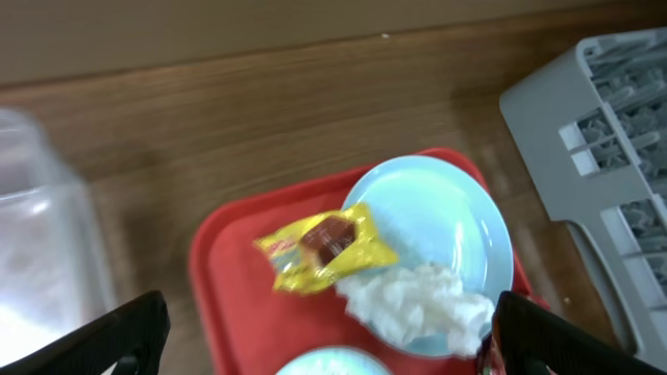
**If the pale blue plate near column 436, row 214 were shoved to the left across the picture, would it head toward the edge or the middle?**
the middle

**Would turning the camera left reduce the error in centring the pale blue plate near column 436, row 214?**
no

